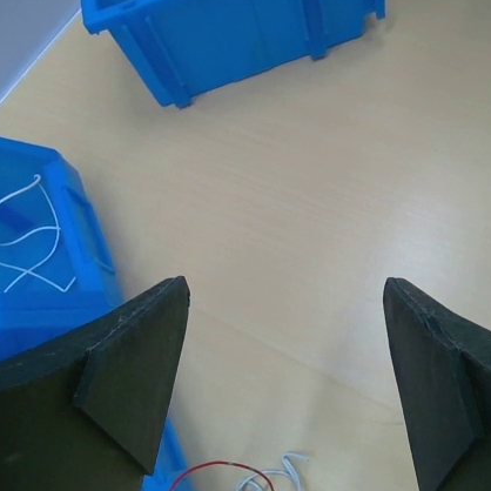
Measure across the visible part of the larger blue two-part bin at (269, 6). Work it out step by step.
Actual size ~ 23.8 cm
Edge pixels: (86, 27), (364, 27)
Size in pixels = 364 - 86 = 278 px
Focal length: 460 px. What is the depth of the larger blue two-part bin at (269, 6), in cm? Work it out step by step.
Distance = focal length * actual size / size in pixels = 460 * 23.8 / 278 = 39.4 cm
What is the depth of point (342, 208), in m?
0.362
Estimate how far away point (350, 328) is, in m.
0.321
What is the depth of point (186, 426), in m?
0.310
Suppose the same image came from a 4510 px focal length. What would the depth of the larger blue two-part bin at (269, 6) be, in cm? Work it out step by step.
Distance = focal length * actual size / size in pixels = 4510 * 23.8 / 278 = 386.1 cm
